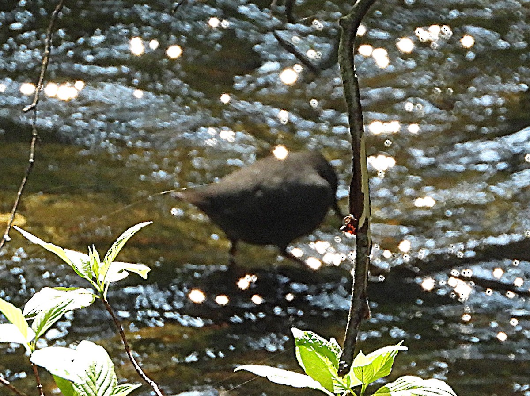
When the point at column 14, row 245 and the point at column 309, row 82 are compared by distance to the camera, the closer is the point at column 14, row 245.
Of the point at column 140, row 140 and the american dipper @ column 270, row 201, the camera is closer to the american dipper @ column 270, row 201.
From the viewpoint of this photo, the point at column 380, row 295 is 80.2 cm away.
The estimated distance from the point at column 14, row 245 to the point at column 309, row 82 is 42.0 cm.
